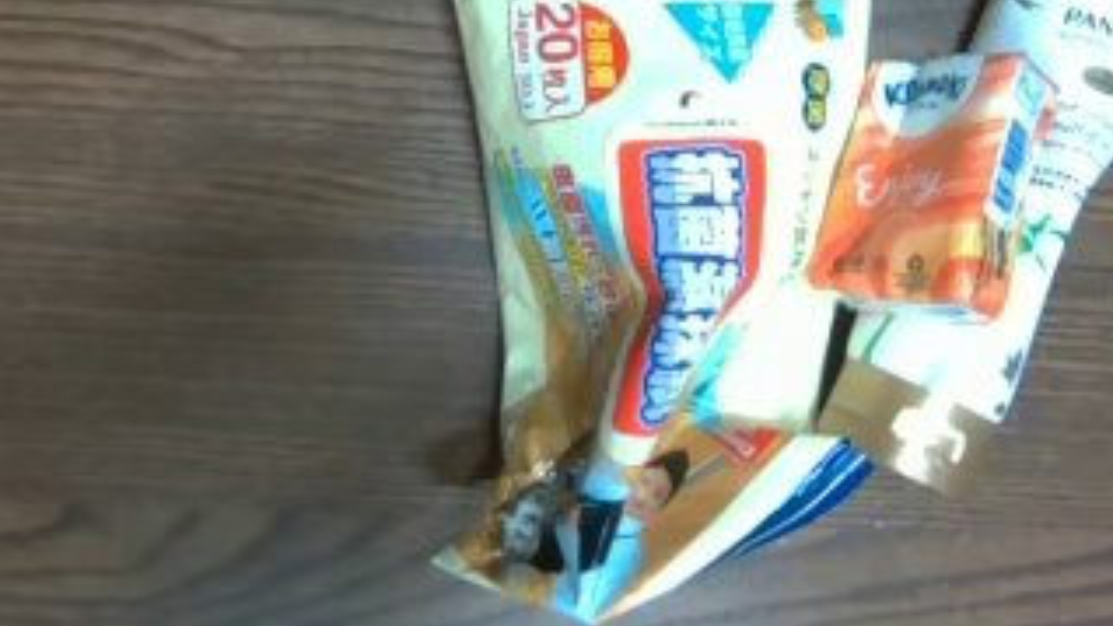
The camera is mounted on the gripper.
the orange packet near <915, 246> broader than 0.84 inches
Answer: Yep
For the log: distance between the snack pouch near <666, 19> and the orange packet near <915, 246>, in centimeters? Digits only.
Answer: 9.8
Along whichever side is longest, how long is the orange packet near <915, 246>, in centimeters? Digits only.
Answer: 8.2
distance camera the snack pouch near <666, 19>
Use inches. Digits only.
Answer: 12.9
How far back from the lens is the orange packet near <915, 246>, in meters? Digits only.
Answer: 0.329
